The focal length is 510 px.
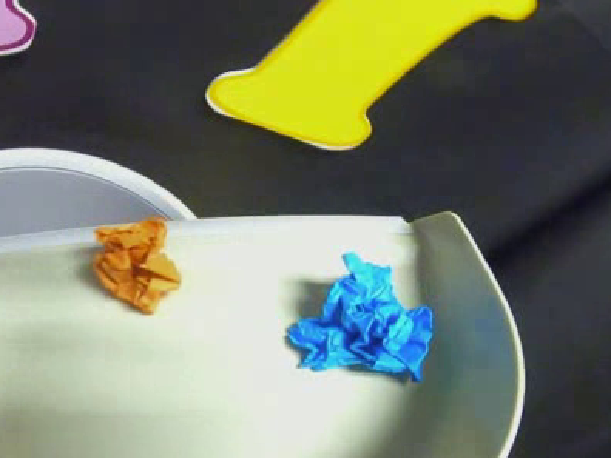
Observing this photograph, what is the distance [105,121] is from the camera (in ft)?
1.297

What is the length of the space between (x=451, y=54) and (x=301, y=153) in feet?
0.565

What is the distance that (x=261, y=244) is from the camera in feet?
0.628

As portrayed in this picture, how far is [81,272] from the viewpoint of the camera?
0.576 ft

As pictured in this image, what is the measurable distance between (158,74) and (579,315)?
0.506m

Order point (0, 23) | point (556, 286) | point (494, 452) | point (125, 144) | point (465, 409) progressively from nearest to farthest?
1. point (494, 452)
2. point (465, 409)
3. point (0, 23)
4. point (125, 144)
5. point (556, 286)

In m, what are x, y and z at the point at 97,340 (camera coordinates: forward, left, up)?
(0.160, 0.074, -0.043)

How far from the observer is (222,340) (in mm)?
167

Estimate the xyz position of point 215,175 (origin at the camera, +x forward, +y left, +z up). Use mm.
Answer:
(464, 82, 60)

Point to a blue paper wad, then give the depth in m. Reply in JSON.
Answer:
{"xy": [363, 323], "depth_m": 0.171}

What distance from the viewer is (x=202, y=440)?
5.64 inches

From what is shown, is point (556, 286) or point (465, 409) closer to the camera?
point (465, 409)

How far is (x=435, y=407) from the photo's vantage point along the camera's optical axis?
15.6cm

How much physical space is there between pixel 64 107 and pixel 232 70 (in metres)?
0.143

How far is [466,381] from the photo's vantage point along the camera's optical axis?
156mm

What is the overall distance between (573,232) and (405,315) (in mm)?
424

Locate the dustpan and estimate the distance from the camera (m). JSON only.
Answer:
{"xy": [173, 434], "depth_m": 0.143}

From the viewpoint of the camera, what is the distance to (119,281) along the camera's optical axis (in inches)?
6.73

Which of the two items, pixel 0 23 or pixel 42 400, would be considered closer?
pixel 42 400

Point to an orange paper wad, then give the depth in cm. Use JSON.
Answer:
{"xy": [135, 261], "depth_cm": 17.3}
